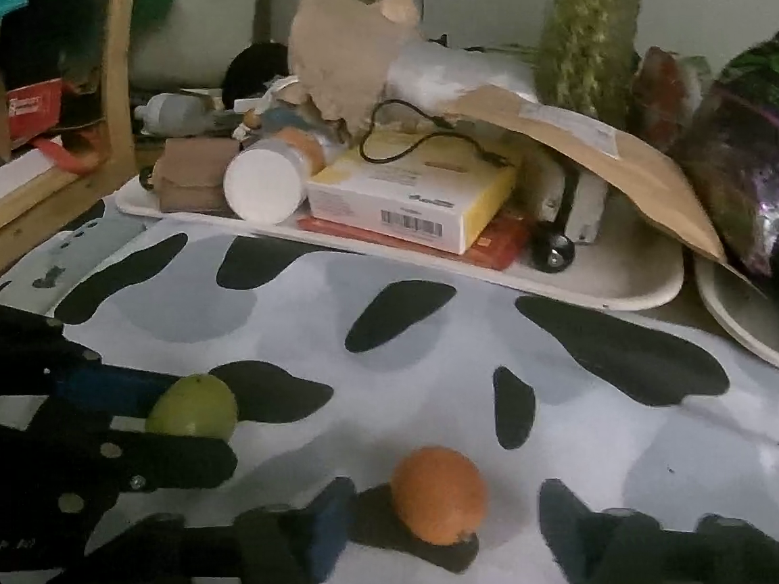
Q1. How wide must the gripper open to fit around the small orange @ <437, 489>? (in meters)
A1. 0.029 meters

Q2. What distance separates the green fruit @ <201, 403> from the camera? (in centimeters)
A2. 15.9 centimeters

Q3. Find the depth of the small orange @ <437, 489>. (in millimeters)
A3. 155 millimeters

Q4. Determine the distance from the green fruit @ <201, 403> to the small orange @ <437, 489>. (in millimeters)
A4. 85 millimeters

